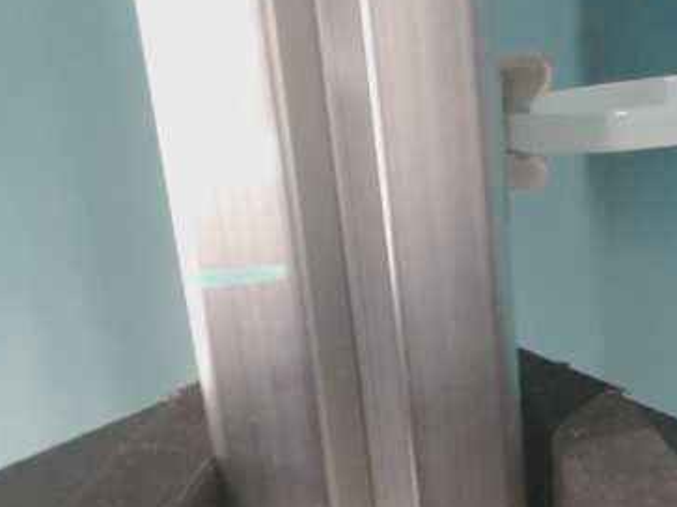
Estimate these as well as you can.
What distance separates the spot at [327, 342] from the camera? From the viewpoint of this photo, the spot at [327, 342] is 12.2 cm away.
Estimate how far from the lens the rail at [342, 327] is. From where the picture was taken, the rail at [342, 327] is about 12.3 cm away.
Distance of the spot at [353, 381] from the lens? Seen from the camera, the spot at [353, 381] lies at a depth of 12.4 cm.
closer to camera: the spot at [340, 463] or the spot at [12, 506]? Checking the spot at [340, 463] against the spot at [12, 506], the one with less depth is the spot at [12, 506].
In this image, which is closer: the spot at [0, 493] or the spot at [489, 381]? The spot at [0, 493] and the spot at [489, 381] differ in depth, and the closer of them is the spot at [0, 493].
The spot at [316, 463] to the rail at [342, 327], how far? The direct distance between the spot at [316, 463] and the rail at [342, 327] works out to 1.5 cm.
Range to the spot at [316, 463]? The distance between the lens and the spot at [316, 463] is 12.5 cm.
How much is the distance from the spot at [340, 463] to the spot at [12, 506]? The segment joining the spot at [340, 463] and the spot at [12, 506] has a length of 3.9 cm.
